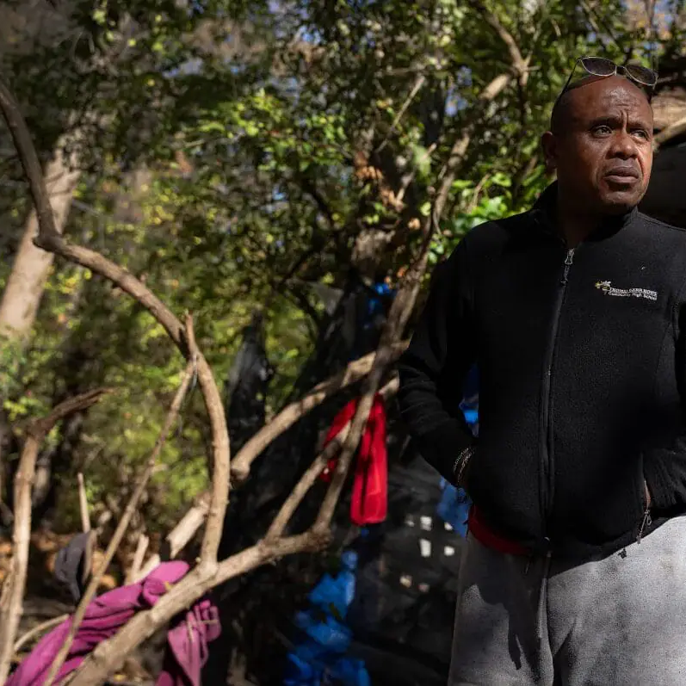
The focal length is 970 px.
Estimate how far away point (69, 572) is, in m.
4.145
